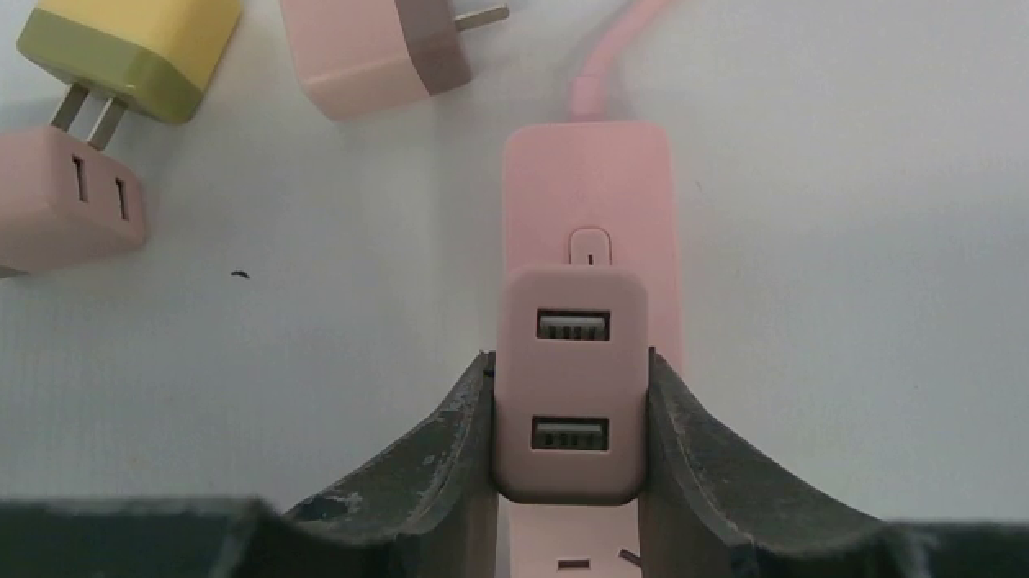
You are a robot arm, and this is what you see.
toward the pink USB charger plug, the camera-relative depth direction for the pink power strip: closer
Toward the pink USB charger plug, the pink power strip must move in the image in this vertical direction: down.
